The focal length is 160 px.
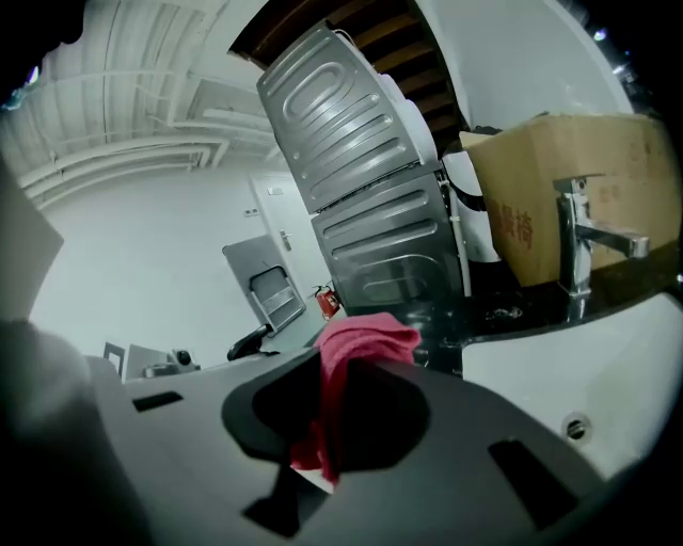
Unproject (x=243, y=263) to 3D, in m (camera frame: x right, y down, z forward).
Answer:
(-0.948, -0.083, 1.585)

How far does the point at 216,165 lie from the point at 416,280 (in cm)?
247.4

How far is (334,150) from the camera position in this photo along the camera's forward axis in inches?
19.53

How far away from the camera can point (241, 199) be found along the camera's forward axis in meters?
1.853

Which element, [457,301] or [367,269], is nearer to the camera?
[457,301]

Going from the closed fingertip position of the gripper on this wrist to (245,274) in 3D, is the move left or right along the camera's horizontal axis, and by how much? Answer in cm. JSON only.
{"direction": "left", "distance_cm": 91.1}

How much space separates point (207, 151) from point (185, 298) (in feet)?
5.266

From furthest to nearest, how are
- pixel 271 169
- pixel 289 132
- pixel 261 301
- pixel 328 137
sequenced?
pixel 271 169, pixel 261 301, pixel 289 132, pixel 328 137

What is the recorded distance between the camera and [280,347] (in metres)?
1.411

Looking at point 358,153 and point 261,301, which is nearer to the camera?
point 358,153

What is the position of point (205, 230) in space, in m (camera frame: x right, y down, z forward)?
(-1.418, -0.455, 1.488)

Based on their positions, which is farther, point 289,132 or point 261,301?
point 261,301

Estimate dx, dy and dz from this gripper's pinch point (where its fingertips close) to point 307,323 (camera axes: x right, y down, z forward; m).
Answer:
(-0.264, 0.505, 1.565)

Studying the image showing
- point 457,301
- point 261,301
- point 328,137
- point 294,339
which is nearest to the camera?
point 457,301

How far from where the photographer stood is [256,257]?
67.55 inches

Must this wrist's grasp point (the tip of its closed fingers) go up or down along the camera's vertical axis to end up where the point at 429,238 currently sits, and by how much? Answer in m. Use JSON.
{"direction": "up", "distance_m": 0.159}

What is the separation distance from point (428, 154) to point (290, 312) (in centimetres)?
189.1

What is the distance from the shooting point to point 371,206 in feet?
1.688

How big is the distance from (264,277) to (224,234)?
713 mm

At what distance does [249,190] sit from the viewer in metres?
1.943

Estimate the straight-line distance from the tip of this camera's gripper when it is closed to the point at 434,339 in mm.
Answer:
190

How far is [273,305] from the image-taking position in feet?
5.653

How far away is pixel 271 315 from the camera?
5.496ft

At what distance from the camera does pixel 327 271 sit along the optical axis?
2.839 metres

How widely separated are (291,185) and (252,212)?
38.87 inches

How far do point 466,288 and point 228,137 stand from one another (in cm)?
245.2

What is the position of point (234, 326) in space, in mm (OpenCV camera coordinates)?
(-1093, 611, 1571)
